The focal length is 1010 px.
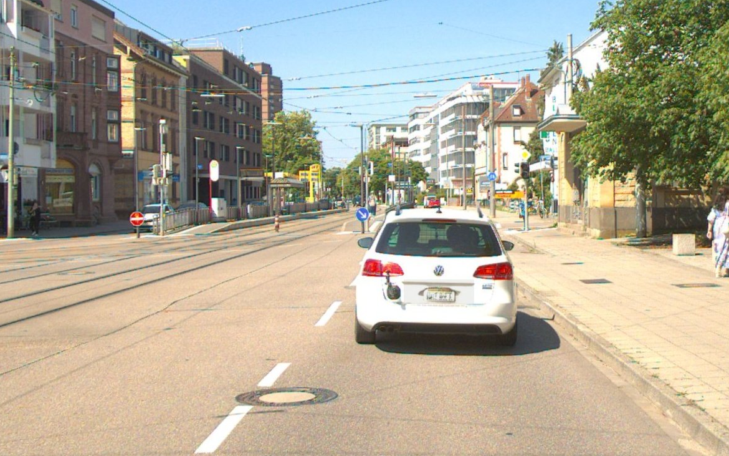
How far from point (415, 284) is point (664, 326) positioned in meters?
3.32

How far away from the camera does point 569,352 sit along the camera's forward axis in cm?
1046

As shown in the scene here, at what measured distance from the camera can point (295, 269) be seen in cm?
2364

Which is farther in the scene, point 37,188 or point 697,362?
point 37,188

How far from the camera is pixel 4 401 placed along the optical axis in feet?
27.6

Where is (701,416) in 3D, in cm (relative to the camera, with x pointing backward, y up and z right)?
(-674, -123, 230)

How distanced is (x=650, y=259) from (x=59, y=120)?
142 feet

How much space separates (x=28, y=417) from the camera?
7668 millimetres

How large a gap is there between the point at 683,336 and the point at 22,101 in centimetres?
4902

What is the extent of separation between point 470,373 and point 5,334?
6.64 m

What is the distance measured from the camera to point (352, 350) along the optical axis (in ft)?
34.5

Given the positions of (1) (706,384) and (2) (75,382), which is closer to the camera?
(1) (706,384)

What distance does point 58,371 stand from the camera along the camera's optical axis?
9854 mm

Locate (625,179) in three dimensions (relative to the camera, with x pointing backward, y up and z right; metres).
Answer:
(-35.25, 1.61, 9.33)

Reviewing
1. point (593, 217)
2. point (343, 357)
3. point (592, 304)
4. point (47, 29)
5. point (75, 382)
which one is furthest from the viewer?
point (47, 29)

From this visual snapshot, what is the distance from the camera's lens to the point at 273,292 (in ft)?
57.8

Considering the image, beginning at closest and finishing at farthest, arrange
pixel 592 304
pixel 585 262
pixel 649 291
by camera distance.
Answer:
pixel 592 304 < pixel 649 291 < pixel 585 262

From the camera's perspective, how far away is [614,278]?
60.9ft

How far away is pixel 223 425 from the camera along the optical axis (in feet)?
22.9

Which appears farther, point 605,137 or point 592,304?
point 605,137

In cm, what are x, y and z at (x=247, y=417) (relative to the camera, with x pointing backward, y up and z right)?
(-730, -128, -82)

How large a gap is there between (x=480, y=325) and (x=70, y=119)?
198 feet

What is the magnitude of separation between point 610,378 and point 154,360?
4.54 meters
